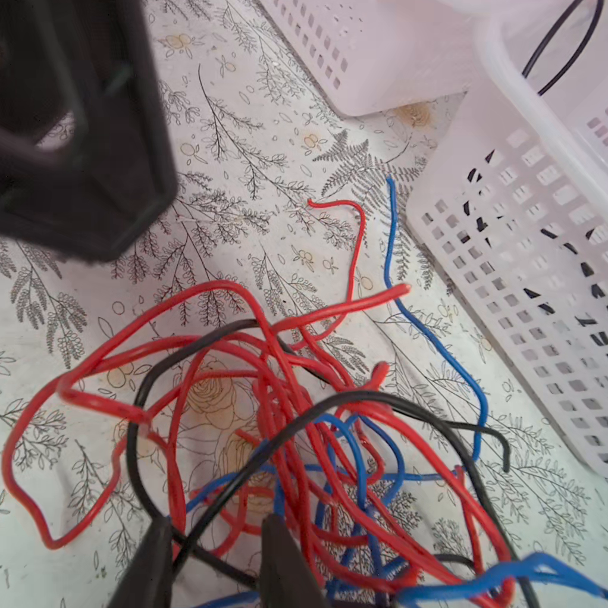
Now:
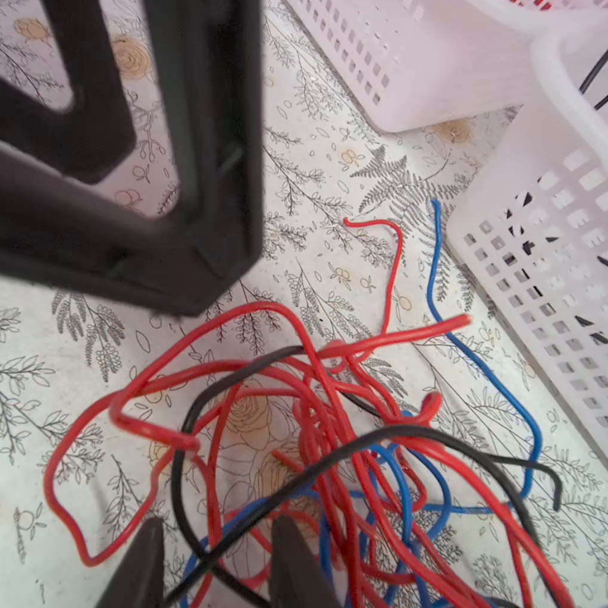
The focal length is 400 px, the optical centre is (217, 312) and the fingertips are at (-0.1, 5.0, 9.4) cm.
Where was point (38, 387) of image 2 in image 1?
out of view
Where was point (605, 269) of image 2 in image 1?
[549, 241]
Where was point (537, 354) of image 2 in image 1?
[492, 327]
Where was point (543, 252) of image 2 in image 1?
[493, 228]
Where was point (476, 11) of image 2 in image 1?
out of view
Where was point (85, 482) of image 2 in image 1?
[49, 467]
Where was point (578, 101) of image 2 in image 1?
[518, 80]
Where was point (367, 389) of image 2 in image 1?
[325, 364]
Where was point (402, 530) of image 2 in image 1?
[356, 497]
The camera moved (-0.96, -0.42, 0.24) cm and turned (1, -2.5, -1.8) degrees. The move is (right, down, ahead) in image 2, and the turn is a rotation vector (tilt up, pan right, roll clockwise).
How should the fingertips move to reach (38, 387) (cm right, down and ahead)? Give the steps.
Match in image 1: out of view, so can't triangulate
Depth by eye ~ 16.6 cm
Right of the camera ~ -7.4 cm
Down from the camera ~ 2.9 cm
From the fingertips = (right, down, depth) - fingertips = (-7.4, 2.9, 16.6) - (-0.1, 5.0, 9.4) = (-7.3, -2.1, 7.2) cm
Would the fingertips close on that exact spot? no
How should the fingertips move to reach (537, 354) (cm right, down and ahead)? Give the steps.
Match in image 1: (492, 327)
Lens distortion: small
Corrected for the turn = (492, 327) rotated by (-1, 2.5, 1.8) degrees = (518, 344)
Shift in x = 518 - 537 = -19 px
Pixels from centre = 518 - 217 = 301 px
Depth = (focal length * move right - pixels from centre * move ahead) / shift = (400 * (-0.96) - 301 * 0.24) / (-19) = (-384 - 72.24) / (-19) = -456.24 / (-19) = 24.0 cm
Right of the camera = (x - centre x) * depth / focal length = (537 - 217) * 24.0 / 400 = 19.2 cm
Down from the camera = (y - centre y) * depth / focal length = (354 - 312) * 24.0 / 400 = 2.5 cm
From the fingertips = (right, down, depth) - fingertips = (19.2, 2.5, 24.0) - (-0.1, 5.0, 9.4) = (19.3, -2.5, 14.6) cm
Would the fingertips close on that exact spot? no
